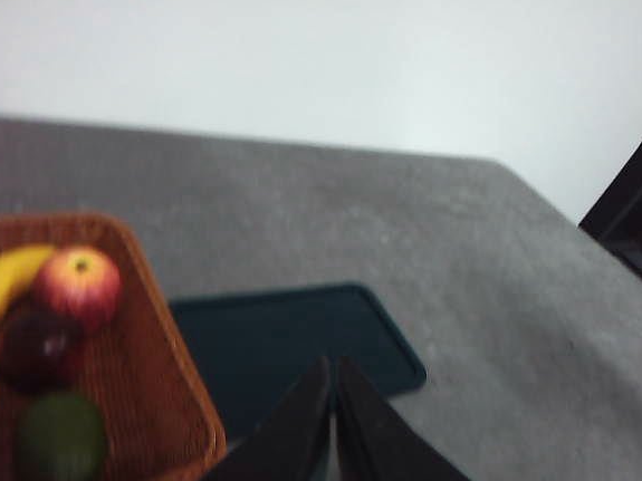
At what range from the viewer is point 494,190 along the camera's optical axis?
107.9cm

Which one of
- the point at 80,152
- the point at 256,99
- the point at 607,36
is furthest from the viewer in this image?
the point at 607,36

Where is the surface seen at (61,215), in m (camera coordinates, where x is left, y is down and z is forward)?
(0.241, -0.023, 0.481)

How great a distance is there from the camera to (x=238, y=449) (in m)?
0.082

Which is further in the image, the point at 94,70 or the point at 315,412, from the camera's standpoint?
the point at 94,70

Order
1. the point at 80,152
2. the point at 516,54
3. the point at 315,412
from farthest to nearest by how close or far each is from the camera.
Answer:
the point at 516,54 → the point at 80,152 → the point at 315,412

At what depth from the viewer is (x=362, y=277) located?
2.226 feet

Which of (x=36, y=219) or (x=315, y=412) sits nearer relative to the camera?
(x=315, y=412)

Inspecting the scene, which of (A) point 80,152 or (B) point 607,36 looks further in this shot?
(B) point 607,36

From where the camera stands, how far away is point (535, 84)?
3.543 feet

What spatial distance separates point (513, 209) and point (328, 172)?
0.414 metres

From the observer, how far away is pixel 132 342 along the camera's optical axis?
442 millimetres

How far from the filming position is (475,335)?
664mm

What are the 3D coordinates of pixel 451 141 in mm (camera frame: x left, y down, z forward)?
(-285, -217, 1103)

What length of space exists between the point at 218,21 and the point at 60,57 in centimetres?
21.0

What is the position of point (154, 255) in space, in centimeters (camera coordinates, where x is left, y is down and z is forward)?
(18.7, 1.6, 57.5)

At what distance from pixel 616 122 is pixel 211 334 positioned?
4.090 ft

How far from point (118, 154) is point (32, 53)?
0.506 feet

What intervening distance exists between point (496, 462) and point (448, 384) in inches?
3.72

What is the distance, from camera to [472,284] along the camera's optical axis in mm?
761

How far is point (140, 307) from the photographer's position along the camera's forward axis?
44.6 cm

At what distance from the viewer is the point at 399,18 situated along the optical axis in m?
0.838

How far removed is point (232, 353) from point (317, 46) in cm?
52.9
